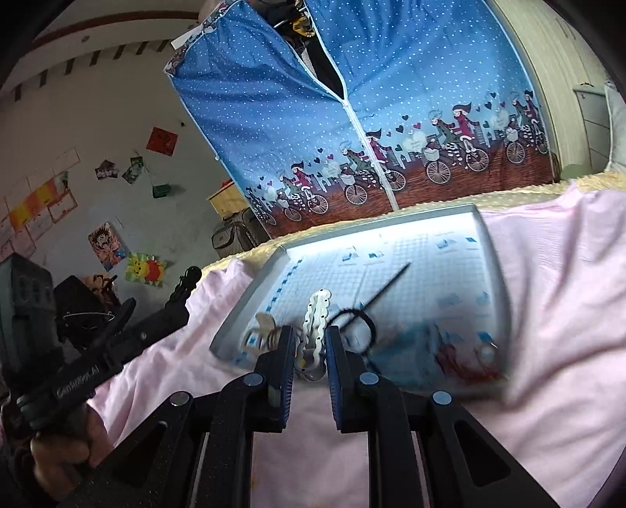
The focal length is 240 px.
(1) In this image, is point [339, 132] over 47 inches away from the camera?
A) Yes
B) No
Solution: B
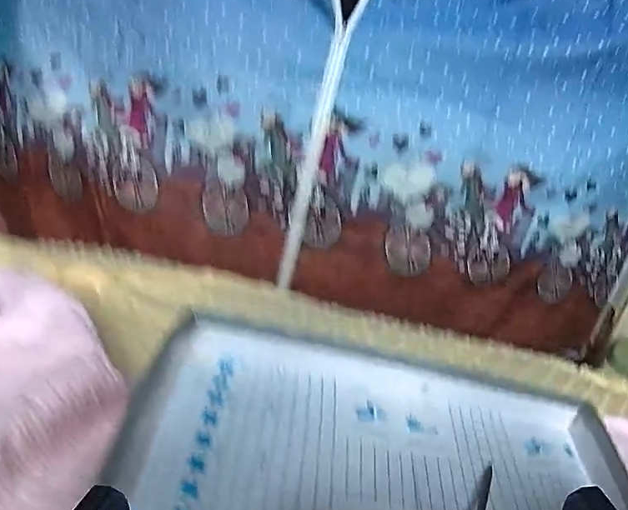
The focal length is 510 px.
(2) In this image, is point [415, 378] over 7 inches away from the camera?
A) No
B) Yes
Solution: B
